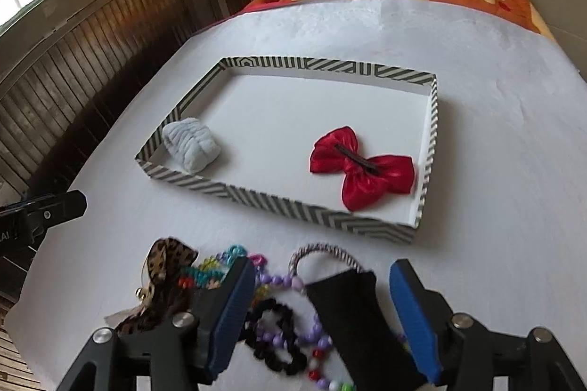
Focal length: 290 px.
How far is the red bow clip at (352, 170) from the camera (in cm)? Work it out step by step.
Real size ≈ 10.2 cm
Edge pixels: (313, 151), (402, 195)
Size in pixels = √((402 − 313)² + (195 − 151)²) = 99 px
Distance from the camera = focal length × real size ÷ size in pixels = 290 × 10.2 ÷ 99 = 29.9 cm
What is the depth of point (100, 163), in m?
0.36
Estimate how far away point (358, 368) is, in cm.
16.3
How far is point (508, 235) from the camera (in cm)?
23.4
